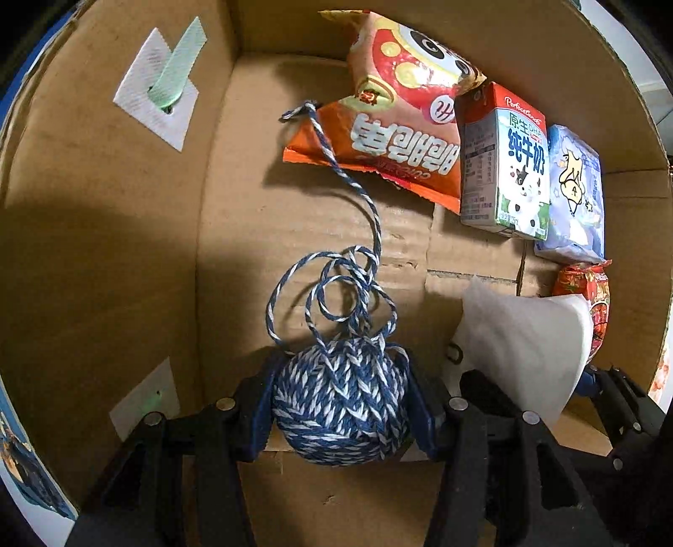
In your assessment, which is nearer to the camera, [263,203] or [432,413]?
[432,413]

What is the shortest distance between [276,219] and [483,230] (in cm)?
12.5

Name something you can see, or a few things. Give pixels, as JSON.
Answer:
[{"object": "orange snack bag", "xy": [396, 139]}, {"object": "cardboard box", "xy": [105, 236]}]

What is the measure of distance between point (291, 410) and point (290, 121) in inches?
5.25

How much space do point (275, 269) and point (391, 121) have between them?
0.09 meters

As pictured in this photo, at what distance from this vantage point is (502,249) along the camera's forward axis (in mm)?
149

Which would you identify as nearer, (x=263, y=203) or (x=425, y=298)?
(x=263, y=203)

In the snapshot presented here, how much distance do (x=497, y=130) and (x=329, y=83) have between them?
98 mm

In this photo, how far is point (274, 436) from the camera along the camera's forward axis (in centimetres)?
14.0

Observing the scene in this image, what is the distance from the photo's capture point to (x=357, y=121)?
92 millimetres

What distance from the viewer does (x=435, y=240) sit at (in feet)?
0.45

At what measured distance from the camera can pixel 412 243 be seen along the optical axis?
135 millimetres

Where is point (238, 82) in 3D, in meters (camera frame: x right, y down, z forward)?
(-0.055, -0.112, 0.102)

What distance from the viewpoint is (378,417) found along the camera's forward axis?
8.4 cm

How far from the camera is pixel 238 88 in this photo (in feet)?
0.34

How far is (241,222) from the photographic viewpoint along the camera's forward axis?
4.61 inches

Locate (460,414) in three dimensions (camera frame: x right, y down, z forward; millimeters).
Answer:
(39, 42, 69)
